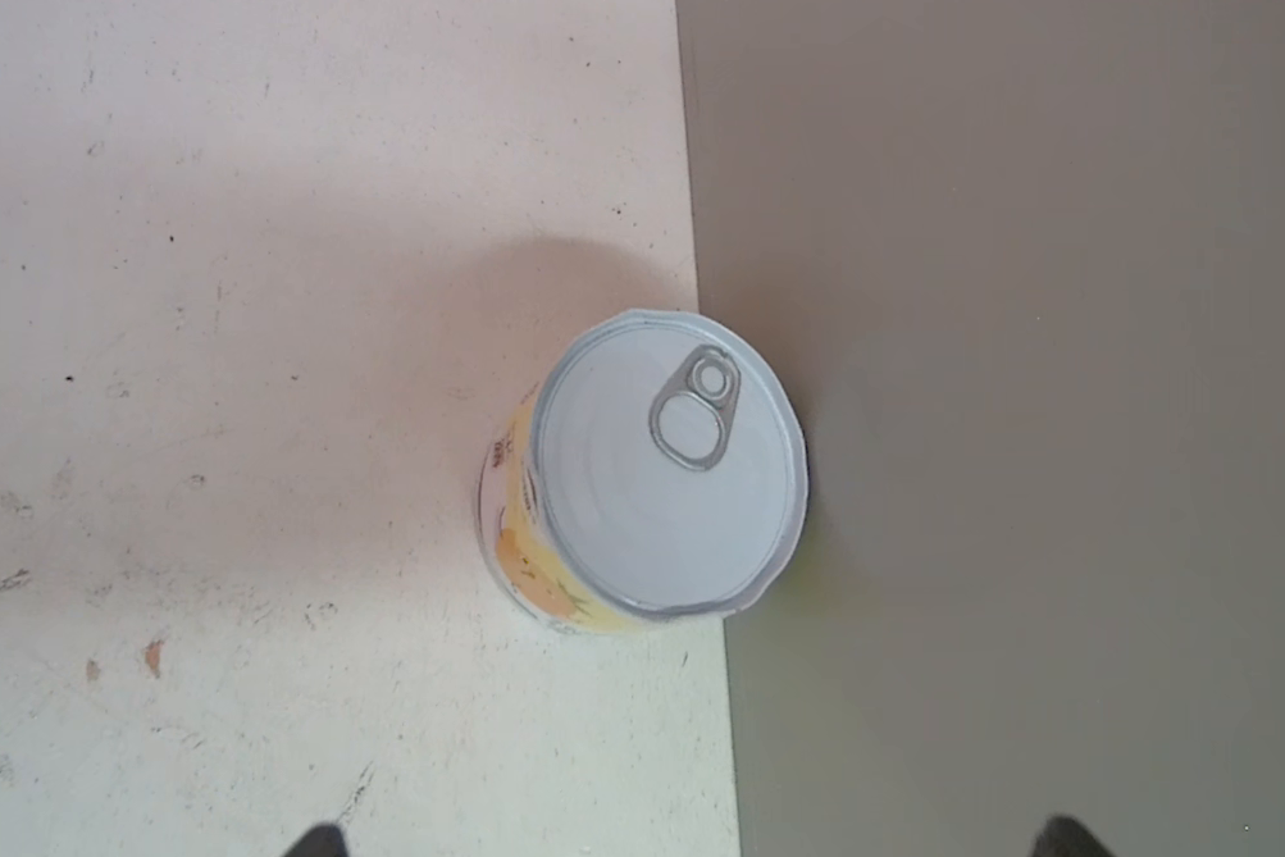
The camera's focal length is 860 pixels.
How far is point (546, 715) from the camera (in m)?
0.242
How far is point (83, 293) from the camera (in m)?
0.225
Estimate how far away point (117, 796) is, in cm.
19.9
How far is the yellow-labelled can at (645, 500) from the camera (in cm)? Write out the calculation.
Physical span ≈ 7.1 cm
Edges: (617, 315), (664, 623)
Span in pixels = √((664 - 617)² + (623 - 315)²) = 312 px
Distance = focal length × physical span / span in pixels = 860 × 7.1 / 312 = 19.6 cm
